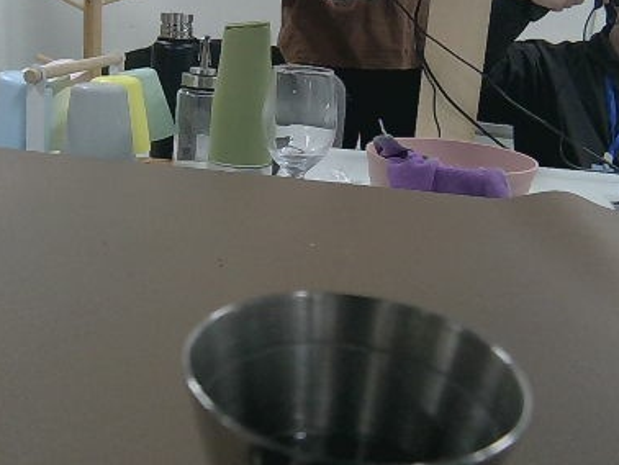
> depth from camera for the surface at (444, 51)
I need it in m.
1.228
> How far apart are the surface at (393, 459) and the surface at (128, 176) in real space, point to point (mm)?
558
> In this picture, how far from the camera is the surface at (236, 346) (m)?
0.123
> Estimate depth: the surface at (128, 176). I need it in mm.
654
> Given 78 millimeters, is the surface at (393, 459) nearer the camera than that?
No
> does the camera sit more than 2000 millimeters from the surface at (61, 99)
No
